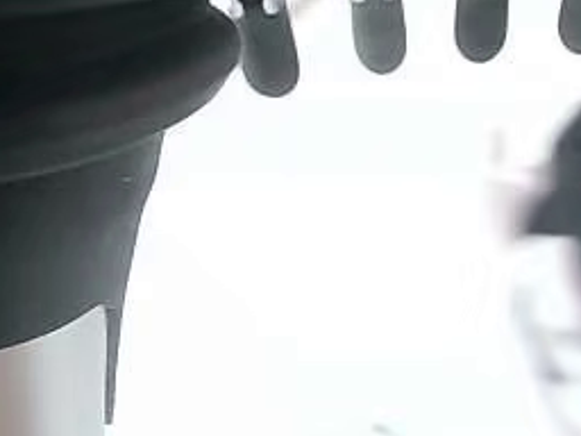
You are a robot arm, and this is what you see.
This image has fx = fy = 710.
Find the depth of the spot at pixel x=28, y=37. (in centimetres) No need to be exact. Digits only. 5
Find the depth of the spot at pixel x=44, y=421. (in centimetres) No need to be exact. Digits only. 7
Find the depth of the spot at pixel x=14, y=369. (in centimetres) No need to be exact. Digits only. 7
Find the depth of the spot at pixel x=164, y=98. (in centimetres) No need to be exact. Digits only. 6
